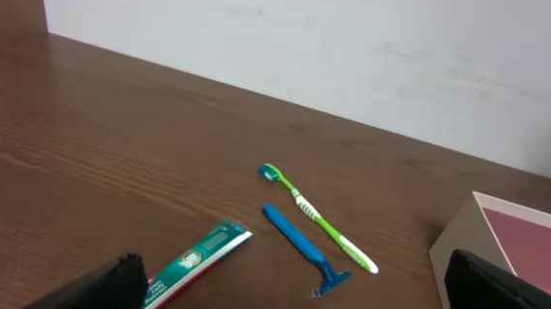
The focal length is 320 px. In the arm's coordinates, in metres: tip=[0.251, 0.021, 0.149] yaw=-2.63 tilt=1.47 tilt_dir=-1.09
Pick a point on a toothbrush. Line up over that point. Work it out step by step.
Toothbrush: at (268, 170)
Going straight down, the gripper lands: below the picture
Error right in the picture ≈ 0.015 m
Error up in the picture ≈ 0.267 m
Picture right, in the arm's axes = (cos(yaw), sin(yaw)) = (cos(-2.63), sin(-2.63)) = (-0.872, -0.490)
Picture up, in the arm's axes = (-sin(yaw), cos(yaw)) = (0.490, -0.872)
Move = error right * picture right + error up * picture up = 0.015 * (-0.872, -0.490) + 0.267 * (0.490, -0.872) = (0.118, -0.240) m
Goal = tip + move = (0.251, 0.021) + (0.118, -0.240) = (0.369, -0.219) m
Distance to move = sqrt(0.118^2 + (-0.240)^2) = 0.267 m
Lined up before moving (within 0.02 m)? 0.267 >= 0.02, so no
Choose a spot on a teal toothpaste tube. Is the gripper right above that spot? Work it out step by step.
Teal toothpaste tube: at (229, 236)
Going straight down, the gripper lands: below the picture
Error right in the picture ≈ -0.016 m
Error up in the picture ≈ 0.148 m
Picture right, in the arm's axes = (cos(yaw), sin(yaw)) = (cos(-2.63), sin(-2.63)) = (-0.872, -0.490)
Picture up, in the arm's axes = (-sin(yaw), cos(yaw)) = (0.490, -0.872)
Move = error right * picture right + error up * picture up = -0.016 * (-0.872, -0.490) + 0.148 * (0.490, -0.872) = (0.086, -0.121) m
Goal = tip + move = (0.251, 0.021) + (0.086, -0.121) = (0.337, -0.100) m
Distance to move = sqrt(0.086^2 + (-0.121)^2) = 0.148 m
Lined up (within 0.02 m)? 0.148 >= 0.02, so no
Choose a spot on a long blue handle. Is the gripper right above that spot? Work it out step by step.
Long blue handle: at (309, 251)
Going straight down, the gripper lands: below the picture
Error right in the picture ≈ 0.060 m
Error up in the picture ≈ 0.143 m
Picture right, in the arm's axes = (cos(yaw), sin(yaw)) = (cos(-2.63), sin(-2.63)) = (-0.872, -0.490)
Picture up, in the arm's axes = (-sin(yaw), cos(yaw)) = (0.490, -0.872)
Move = error right * picture right + error up * picture up = 0.060 * (-0.872, -0.490) + 0.143 * (0.490, -0.872) = (0.018, -0.154) m
Goal = tip + move = (0.251, 0.021) + (0.018, -0.154) = (0.269, -0.133) m
Distance to move = sqrt(0.018^2 + (-0.154)^2) = 0.155 m
Lined up (within 0.02 m)? 0.155 >= 0.02, so no
